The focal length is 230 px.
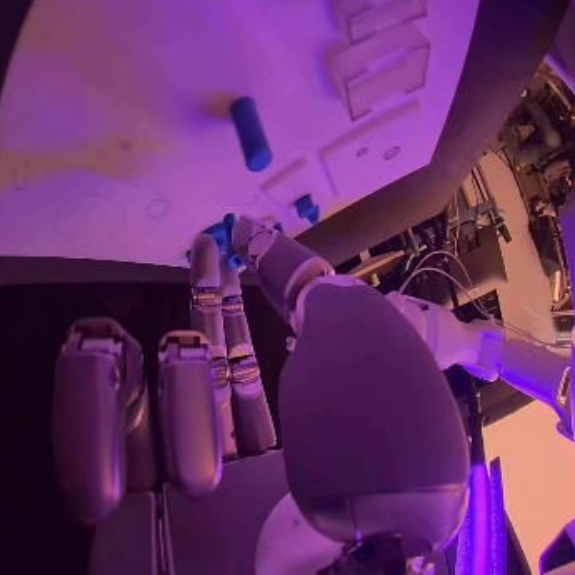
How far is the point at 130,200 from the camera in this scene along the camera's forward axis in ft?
0.509

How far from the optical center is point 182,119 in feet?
0.401

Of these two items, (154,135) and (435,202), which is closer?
(154,135)

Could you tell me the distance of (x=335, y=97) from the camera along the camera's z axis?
156 millimetres

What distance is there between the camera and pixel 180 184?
17.2 cm

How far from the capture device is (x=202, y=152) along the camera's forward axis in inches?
6.11

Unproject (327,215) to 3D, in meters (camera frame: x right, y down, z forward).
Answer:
(0.065, -0.094, 0.356)

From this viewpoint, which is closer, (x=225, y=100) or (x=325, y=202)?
(x=225, y=100)

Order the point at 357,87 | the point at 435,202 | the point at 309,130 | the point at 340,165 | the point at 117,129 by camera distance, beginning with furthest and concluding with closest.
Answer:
the point at 435,202
the point at 340,165
the point at 309,130
the point at 357,87
the point at 117,129

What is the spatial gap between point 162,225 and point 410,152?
310 millimetres

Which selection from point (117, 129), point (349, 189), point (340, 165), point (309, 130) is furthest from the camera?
point (349, 189)

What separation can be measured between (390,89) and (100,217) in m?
0.246

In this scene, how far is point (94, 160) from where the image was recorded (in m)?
0.106

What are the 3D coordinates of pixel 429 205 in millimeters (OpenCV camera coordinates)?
(389, -189, 539)

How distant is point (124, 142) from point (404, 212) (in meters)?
0.573

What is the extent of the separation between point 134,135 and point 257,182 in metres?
0.126

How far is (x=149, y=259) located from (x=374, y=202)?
0.375 metres

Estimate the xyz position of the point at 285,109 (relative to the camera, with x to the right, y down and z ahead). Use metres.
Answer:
(0.000, -0.108, 0.151)

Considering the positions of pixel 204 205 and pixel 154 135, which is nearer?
pixel 154 135

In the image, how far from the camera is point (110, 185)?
0.430ft

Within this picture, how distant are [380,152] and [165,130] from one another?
221 mm

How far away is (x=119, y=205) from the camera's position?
0.498ft

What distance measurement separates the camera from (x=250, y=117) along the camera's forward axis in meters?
0.123
